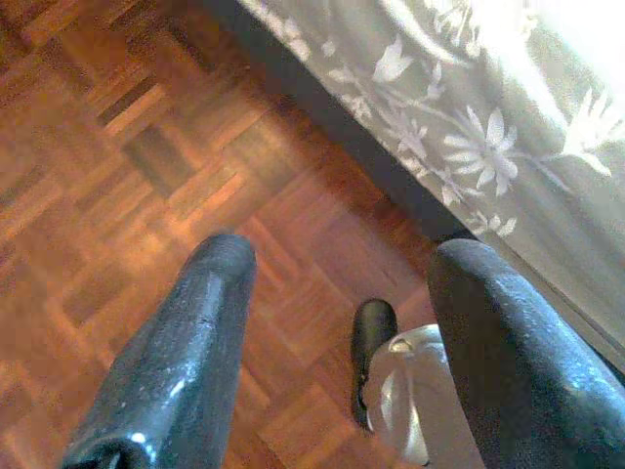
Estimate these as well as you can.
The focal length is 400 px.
Tell me the distance from the viewpoint to the parquet floor at pixel (147, 146). Answer: The parquet floor at pixel (147, 146) sits about 70.1 cm away.
Tell me the distance from the viewpoint to the spot at (517, 258). Answer: The spot at (517, 258) sits about 42.2 cm away.
Tell me the distance from the viewpoint to the spot at (612, 294). Answer: The spot at (612, 294) sits about 34.2 cm away.
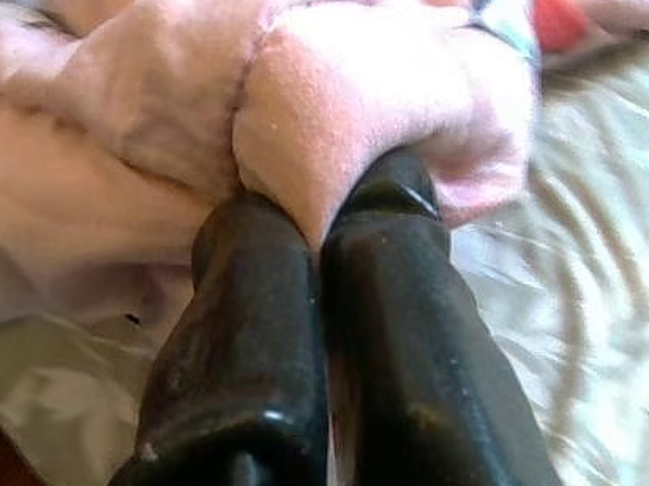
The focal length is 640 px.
Tell me the distance from the viewpoint to the pale sheet at pixel (640, 313). Answer: The pale sheet at pixel (640, 313) sits about 37.6 cm away.
Tell me the distance from the viewpoint to the spot at (105, 434). Answer: The spot at (105, 434) sits about 31.5 cm away.
Tell me the distance from the viewpoint to the spot at (588, 382). Answer: The spot at (588, 382) sits about 35.0 cm away.
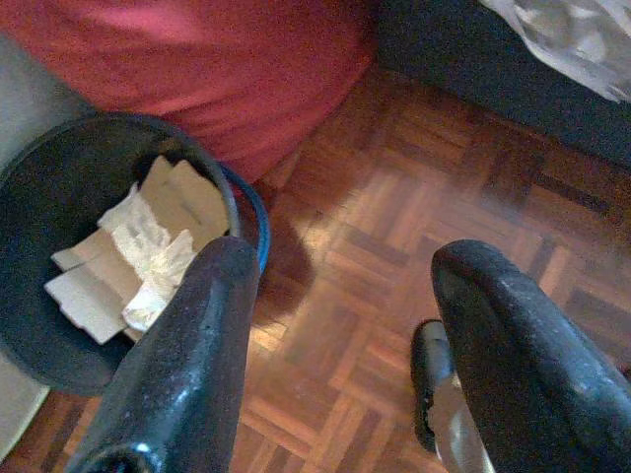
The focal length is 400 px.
Tell me the distance from the viewpoint to the spot at (109, 19). Answer: The spot at (109, 19) sits about 33.3 cm away.
Tell me the distance from the viewpoint to the spot at (134, 33). Answer: The spot at (134, 33) sits about 35.6 cm away.
Tell me the distance from the viewpoint to the parquet floor at pixel (393, 236). Answer: The parquet floor at pixel (393, 236) sits about 66.5 cm away.
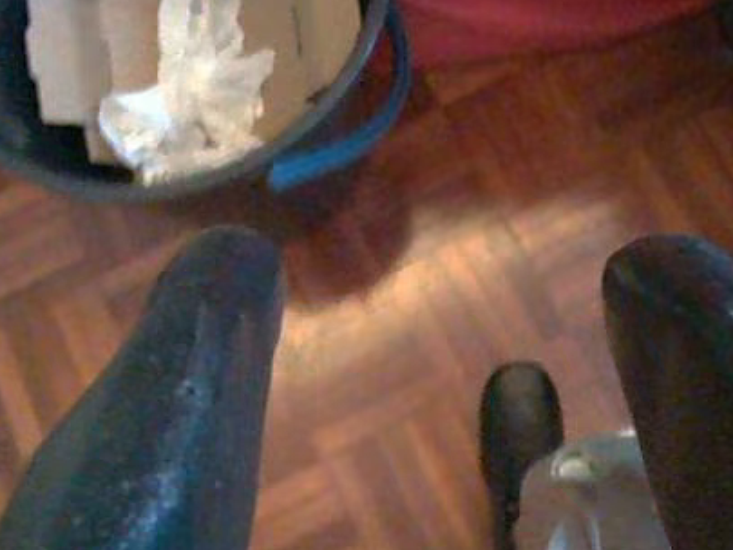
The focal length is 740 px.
Tell me the distance from the viewpoint to the spot at (639, 391). Answer: The spot at (639, 391) sits about 9.4 cm away.
Tell me the distance from the viewpoint to the spot at (438, 134). Answer: The spot at (438, 134) sits about 69.1 cm away.
Tell me the distance from the viewpoint to the wooden floor at pixel (353, 391). Answer: The wooden floor at pixel (353, 391) sits about 66.1 cm away.
